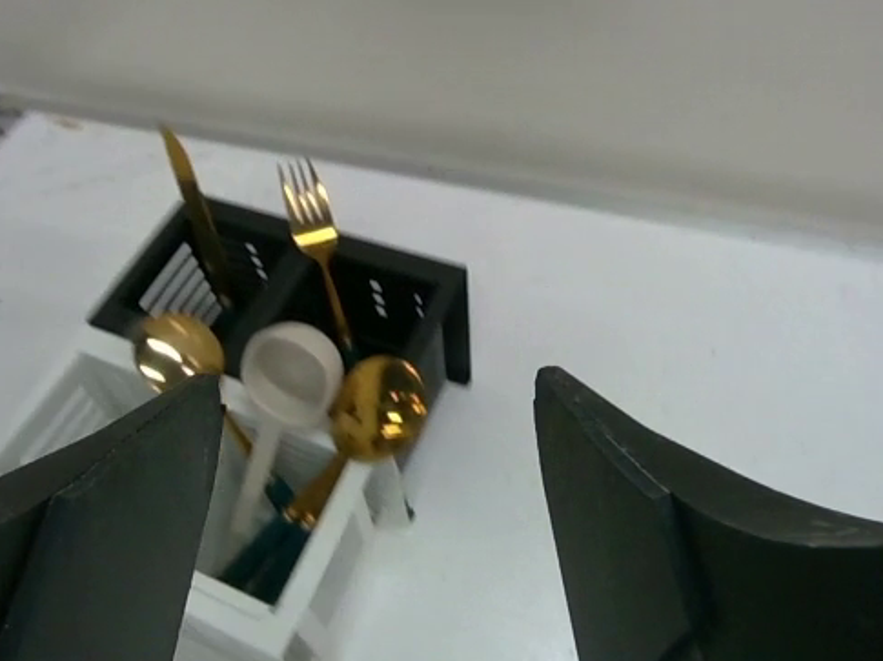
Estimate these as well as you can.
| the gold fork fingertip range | 10.7 in |
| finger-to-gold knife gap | 12.3 in |
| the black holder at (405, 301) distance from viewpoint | 16.5 in |
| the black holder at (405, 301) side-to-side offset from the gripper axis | Right by 0.3 in |
